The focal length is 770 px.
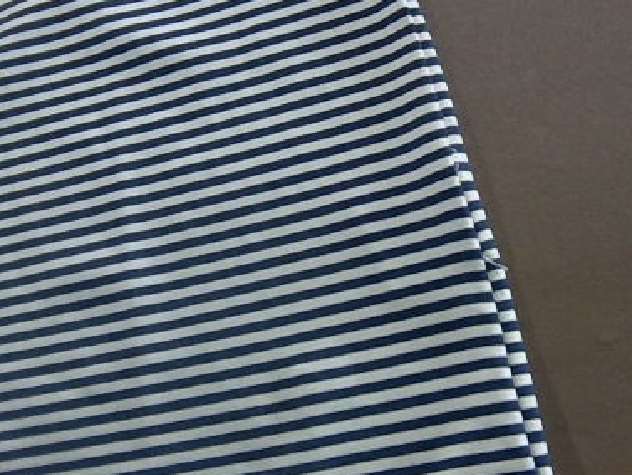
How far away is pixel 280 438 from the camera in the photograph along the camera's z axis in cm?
24.0

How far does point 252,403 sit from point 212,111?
99 millimetres

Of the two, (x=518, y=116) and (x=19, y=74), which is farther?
(x=19, y=74)

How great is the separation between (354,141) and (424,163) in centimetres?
2.6

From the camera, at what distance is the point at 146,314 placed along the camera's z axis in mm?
263

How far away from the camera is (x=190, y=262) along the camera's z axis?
262 mm

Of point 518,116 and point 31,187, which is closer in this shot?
point 518,116

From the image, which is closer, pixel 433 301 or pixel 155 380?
pixel 433 301

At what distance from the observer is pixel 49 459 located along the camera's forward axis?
265 mm

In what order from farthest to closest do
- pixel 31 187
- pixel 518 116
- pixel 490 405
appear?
pixel 31 187 → pixel 518 116 → pixel 490 405

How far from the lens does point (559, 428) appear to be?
0.217 metres

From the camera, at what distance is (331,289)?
0.800ft

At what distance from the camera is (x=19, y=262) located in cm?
28.3

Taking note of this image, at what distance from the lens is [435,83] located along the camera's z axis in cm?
24.4

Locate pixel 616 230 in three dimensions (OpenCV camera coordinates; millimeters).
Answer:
(89, -2, 222)

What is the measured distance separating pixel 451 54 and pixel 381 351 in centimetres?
9.9

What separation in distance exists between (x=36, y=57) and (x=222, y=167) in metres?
0.090

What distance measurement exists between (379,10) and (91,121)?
4.35 inches

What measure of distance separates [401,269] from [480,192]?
0.035m

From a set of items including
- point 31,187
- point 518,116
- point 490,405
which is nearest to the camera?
point 490,405

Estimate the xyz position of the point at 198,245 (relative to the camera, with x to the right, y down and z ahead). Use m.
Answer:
(-0.038, 0.003, 0.262)

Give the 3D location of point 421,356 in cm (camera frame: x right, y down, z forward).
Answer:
(3.1, 3.5, 23.1)

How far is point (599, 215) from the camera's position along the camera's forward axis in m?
0.224
